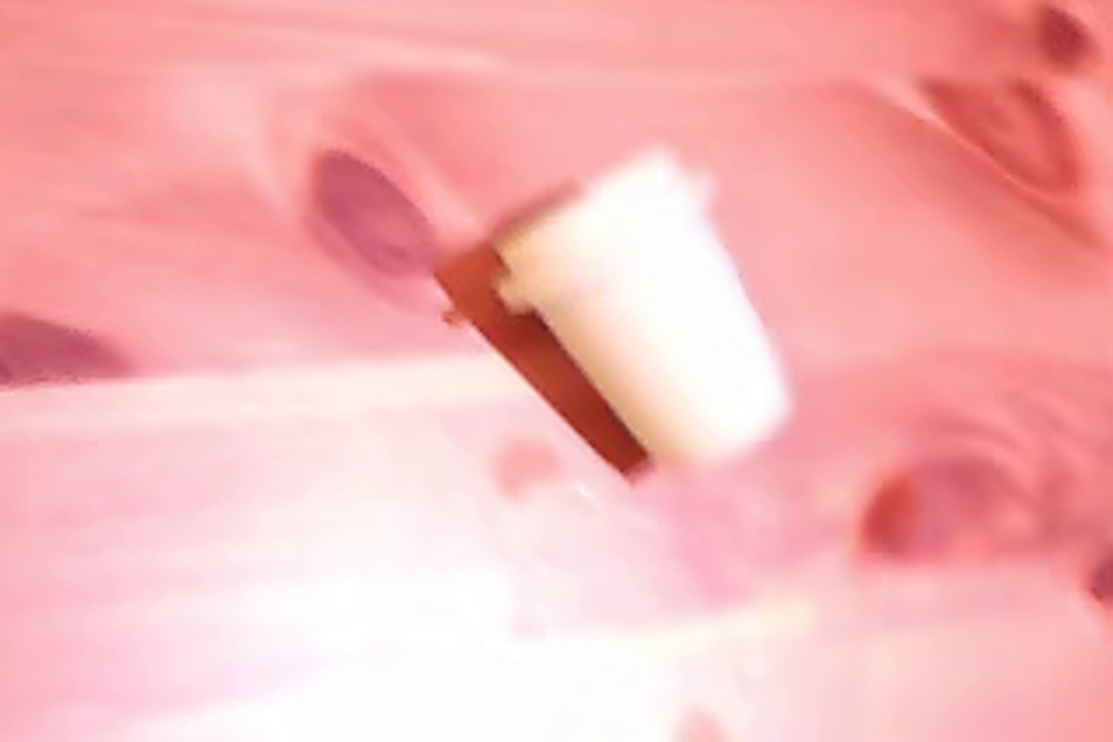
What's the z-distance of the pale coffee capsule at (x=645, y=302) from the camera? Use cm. 23.3 cm
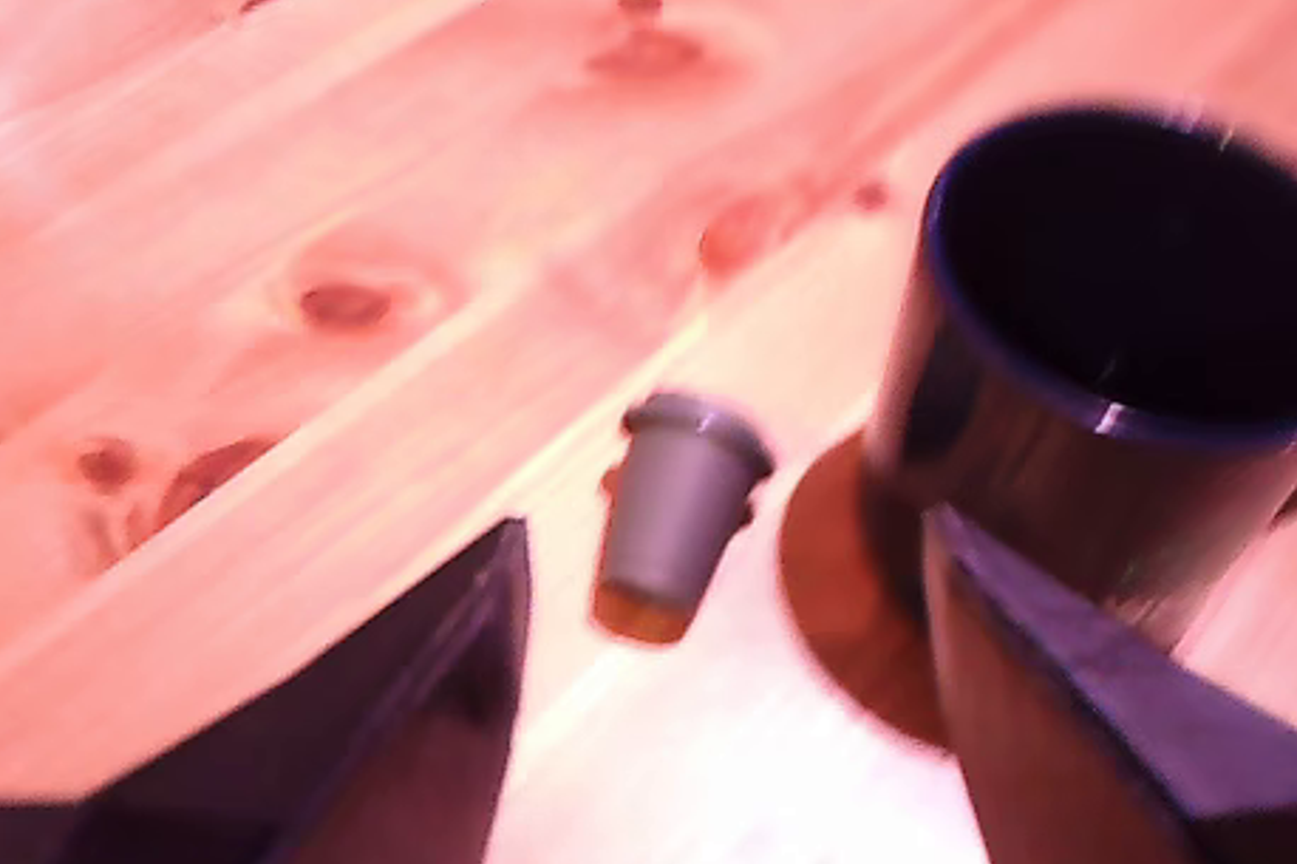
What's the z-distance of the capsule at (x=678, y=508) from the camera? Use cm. 27.2 cm
